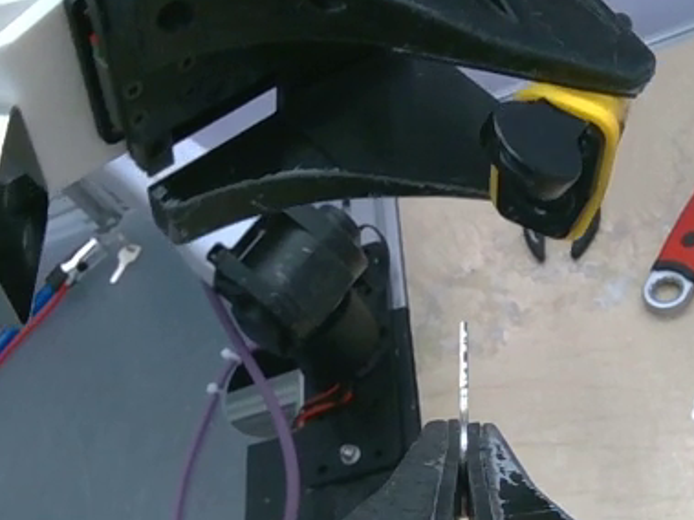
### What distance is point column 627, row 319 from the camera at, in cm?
Roughly 50.8 centimetres.

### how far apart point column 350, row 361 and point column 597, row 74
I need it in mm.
They're about 384 millimetres apart.

